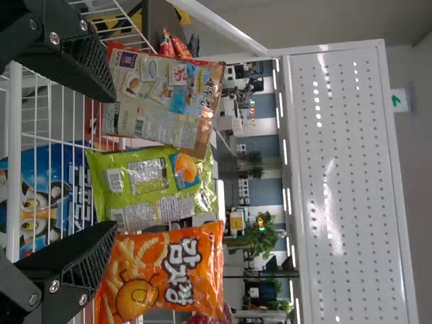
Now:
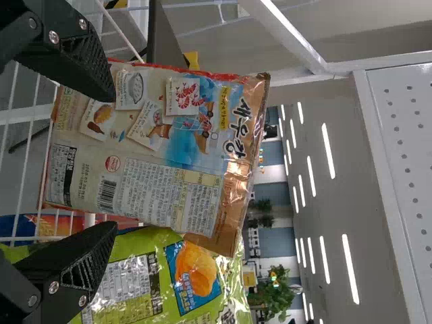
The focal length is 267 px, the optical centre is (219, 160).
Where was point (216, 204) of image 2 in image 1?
[195, 132]
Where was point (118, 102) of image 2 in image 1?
[142, 77]
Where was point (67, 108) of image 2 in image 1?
[113, 79]
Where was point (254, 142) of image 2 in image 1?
[215, 100]
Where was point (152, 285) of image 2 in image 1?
[163, 174]
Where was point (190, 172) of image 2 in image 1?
[182, 115]
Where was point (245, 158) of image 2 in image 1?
[210, 109]
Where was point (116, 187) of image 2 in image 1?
[143, 123]
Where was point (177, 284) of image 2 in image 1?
[176, 175]
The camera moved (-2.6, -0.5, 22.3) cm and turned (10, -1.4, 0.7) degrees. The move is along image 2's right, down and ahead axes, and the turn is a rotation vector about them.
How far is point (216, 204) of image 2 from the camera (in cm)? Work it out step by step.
In image 1: (195, 132)
Lens distortion: small
Corrected for the turn = (195, 132) rotated by (-10, 1.4, -0.7) degrees = (202, 179)
Disparity in y = 179 - 204 = -25 px
Pixels from centre = 179 - 160 = 19 px
Depth = (focal length · move down - pixels from centre · move ahead) / disparity = (267 · (-0.5) - 19 · 22.3) / (-25) = (-133.5 - 423.7) / (-25) = -557.2 / (-25) = 22.3 cm
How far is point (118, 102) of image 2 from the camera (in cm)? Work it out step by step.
In image 1: (142, 77)
Lens distortion: small
Corrected for the turn = (142, 77) rotated by (-10, 1.4, -0.7) degrees = (151, 127)
Disparity in x = 151 - 118 = 33 px
Pixels from centre = 151 - 219 = -68 px
Depth = (focal length · move right - pixels from centre · move ahead) / disparity = (267 · (-2.6) - (-68) · 22.3) / 33 = (-694.2 - (-1516.4)) / 33 = 822.2 / 33 = 24.9 cm
